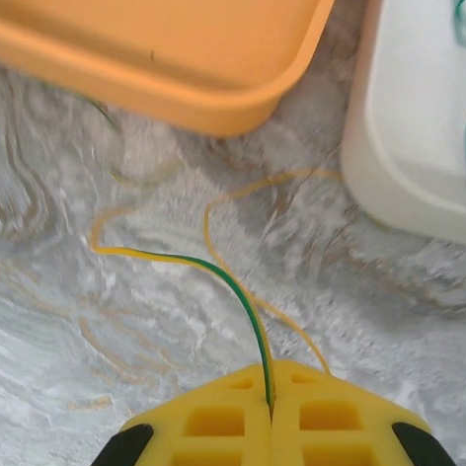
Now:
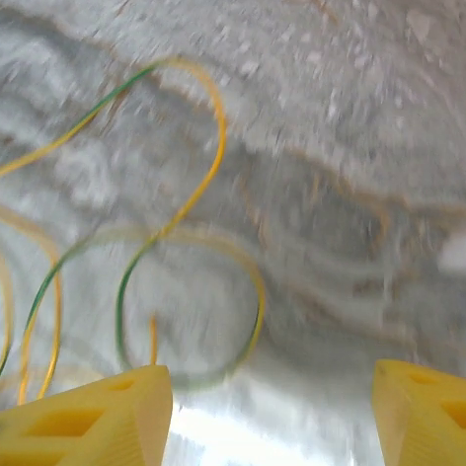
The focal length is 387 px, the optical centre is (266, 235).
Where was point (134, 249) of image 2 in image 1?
out of view
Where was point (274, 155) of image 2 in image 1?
out of view
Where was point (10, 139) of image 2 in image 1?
out of view
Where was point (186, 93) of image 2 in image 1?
out of view
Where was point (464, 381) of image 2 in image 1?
on the gripper
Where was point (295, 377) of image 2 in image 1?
out of view
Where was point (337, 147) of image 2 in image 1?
out of view
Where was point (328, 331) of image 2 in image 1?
out of view
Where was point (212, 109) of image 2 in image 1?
out of view
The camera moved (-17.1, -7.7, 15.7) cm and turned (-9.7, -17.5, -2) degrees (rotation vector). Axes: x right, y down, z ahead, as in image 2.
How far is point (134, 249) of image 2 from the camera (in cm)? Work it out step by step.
In image 1: out of view, so can't triangulate
Depth ≈ 13.6 cm
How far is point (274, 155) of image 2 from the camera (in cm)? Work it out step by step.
In image 1: out of view, so can't triangulate
Depth ≈ 12.9 cm
